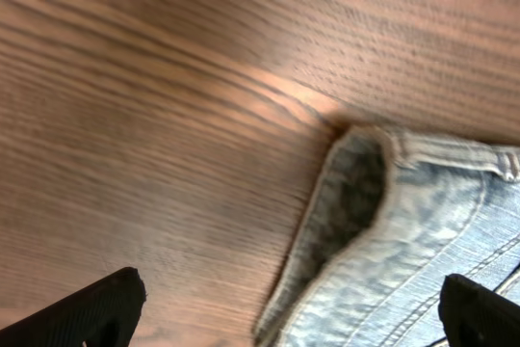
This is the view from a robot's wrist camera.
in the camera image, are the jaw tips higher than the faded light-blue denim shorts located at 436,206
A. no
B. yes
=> A. no
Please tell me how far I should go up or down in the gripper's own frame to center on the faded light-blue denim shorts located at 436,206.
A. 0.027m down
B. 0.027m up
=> A. 0.027m down
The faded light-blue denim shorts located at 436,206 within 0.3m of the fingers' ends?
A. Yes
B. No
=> A. Yes
